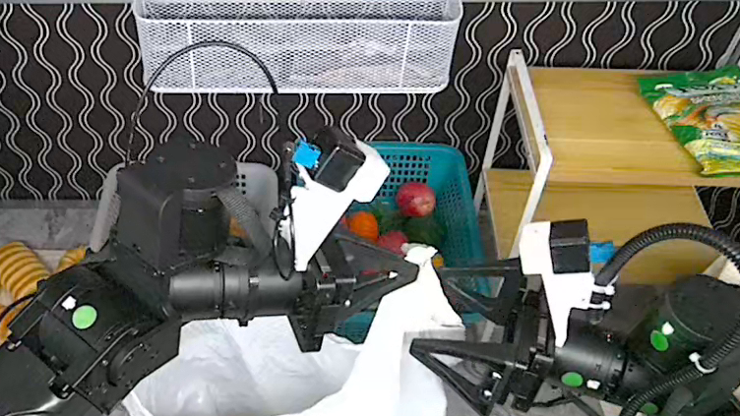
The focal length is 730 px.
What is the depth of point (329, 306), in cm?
49.5
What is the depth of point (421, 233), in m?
1.134
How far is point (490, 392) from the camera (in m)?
0.553
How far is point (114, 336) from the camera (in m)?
0.434
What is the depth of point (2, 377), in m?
0.434
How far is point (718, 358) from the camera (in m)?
0.465
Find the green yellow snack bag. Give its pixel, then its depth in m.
(727, 129), 0.801 m
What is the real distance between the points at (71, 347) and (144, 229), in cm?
8.3
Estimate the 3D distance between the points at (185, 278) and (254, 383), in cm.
37.1
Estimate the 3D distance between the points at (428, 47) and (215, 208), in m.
0.547
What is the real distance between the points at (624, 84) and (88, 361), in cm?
76.7
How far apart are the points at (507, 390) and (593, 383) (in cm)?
7.6
